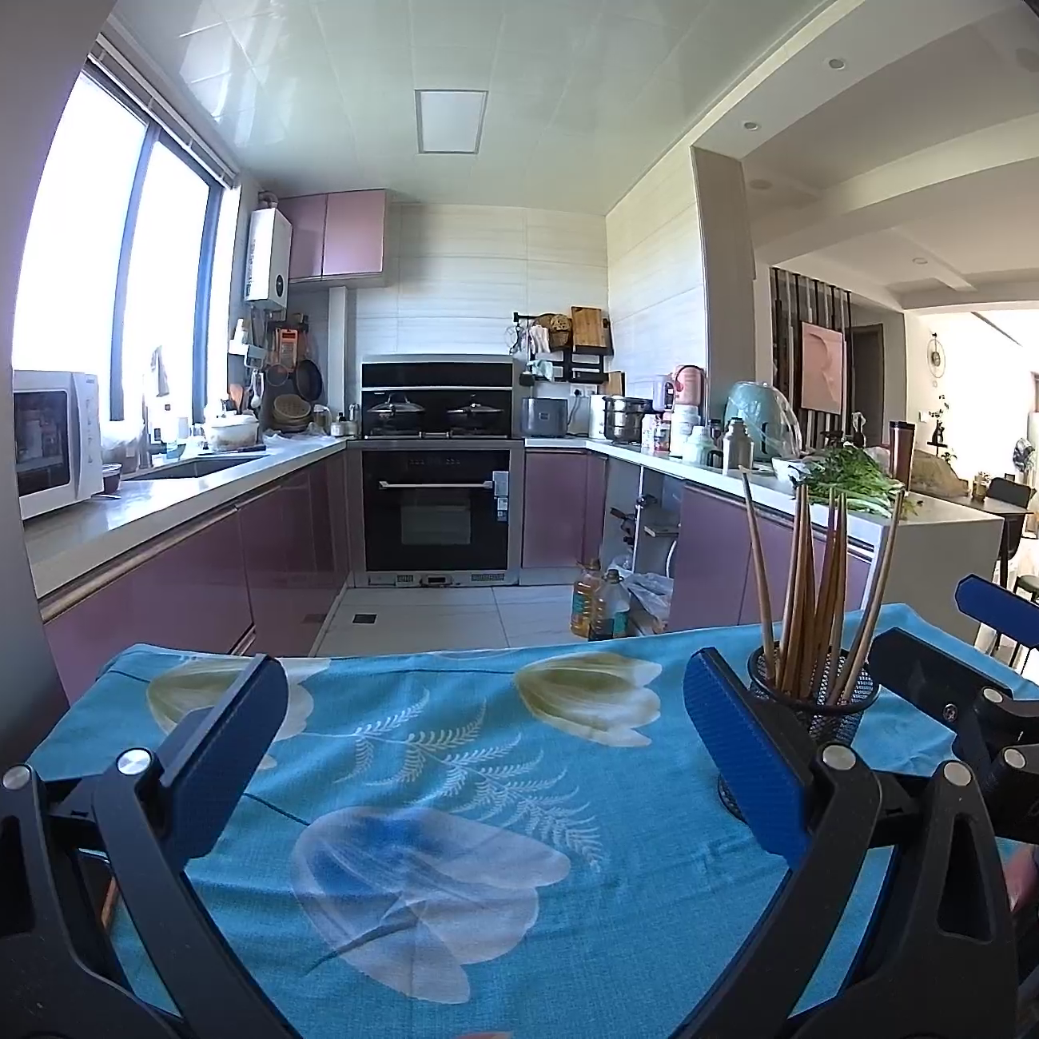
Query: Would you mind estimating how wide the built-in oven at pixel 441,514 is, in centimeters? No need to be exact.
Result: about 85 centimeters
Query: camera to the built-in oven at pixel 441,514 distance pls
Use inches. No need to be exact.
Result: about 100 inches
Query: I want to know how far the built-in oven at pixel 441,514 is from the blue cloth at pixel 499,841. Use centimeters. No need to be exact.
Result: about 232 centimeters
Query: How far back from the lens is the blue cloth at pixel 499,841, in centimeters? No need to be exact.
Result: about 24 centimeters
